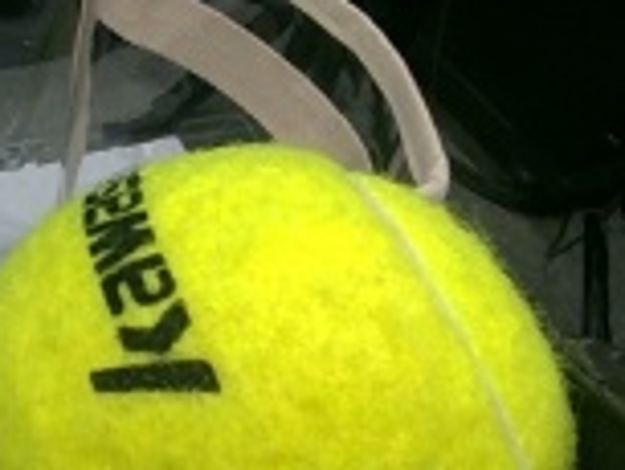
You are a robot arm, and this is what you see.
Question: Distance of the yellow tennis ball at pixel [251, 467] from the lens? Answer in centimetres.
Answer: 6.7cm

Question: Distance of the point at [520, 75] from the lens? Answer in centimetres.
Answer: 157.2cm

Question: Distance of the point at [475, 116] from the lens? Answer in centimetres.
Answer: 169.1cm

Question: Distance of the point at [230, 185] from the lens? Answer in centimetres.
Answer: 8.4cm

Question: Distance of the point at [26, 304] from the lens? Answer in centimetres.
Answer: 7.8cm

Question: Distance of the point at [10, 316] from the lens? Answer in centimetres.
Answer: 7.8cm

